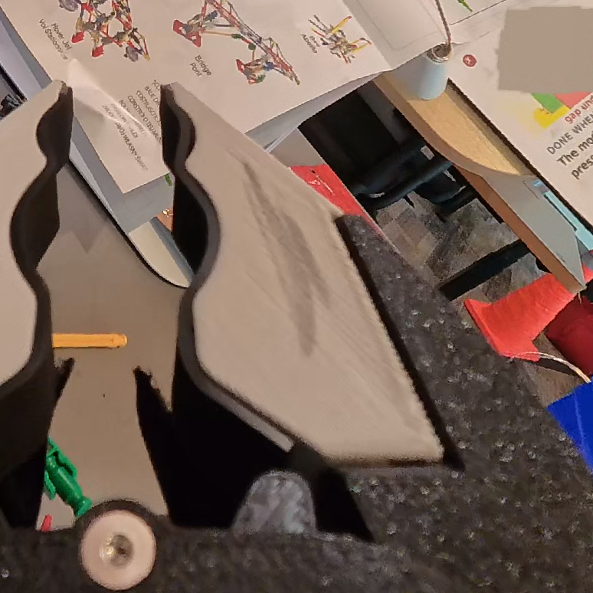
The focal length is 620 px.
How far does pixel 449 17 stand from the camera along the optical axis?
31.2 cm

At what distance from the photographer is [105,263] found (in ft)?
1.014

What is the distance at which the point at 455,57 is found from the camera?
0.309 meters

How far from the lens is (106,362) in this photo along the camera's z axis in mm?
278

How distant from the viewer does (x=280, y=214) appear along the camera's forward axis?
0.097m
